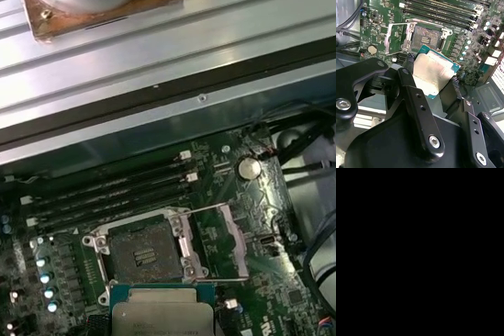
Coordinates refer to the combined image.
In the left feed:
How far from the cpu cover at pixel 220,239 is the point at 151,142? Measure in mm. 109 mm
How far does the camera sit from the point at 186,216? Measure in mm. 332 mm
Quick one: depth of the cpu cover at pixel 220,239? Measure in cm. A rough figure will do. 33 cm
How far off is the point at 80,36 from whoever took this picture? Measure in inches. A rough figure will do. 15 in
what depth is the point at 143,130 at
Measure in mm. 256 mm
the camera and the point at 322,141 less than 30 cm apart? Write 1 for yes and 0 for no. 0
